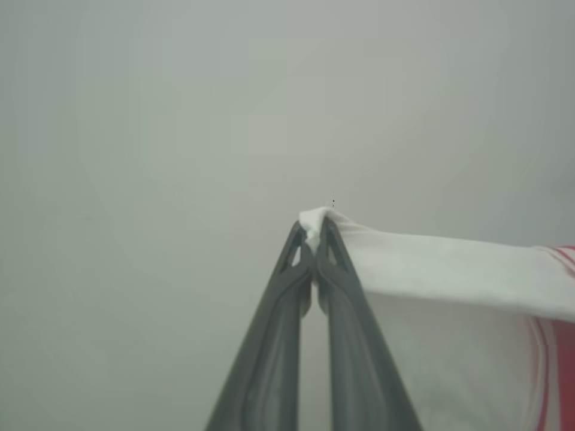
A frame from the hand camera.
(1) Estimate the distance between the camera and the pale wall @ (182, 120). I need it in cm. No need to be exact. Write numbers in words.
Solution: forty-six centimetres
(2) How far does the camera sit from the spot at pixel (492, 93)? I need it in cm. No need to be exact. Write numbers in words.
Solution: forty-three centimetres
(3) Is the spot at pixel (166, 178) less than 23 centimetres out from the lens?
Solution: no
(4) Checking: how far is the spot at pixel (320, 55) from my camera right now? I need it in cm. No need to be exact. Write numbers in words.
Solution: forty-four centimetres
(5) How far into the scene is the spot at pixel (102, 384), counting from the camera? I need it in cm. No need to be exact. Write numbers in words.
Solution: fifty-four centimetres
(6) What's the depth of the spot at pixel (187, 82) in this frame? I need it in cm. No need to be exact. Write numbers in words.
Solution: forty-six centimetres
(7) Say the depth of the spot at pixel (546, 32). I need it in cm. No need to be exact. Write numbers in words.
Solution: forty-one centimetres
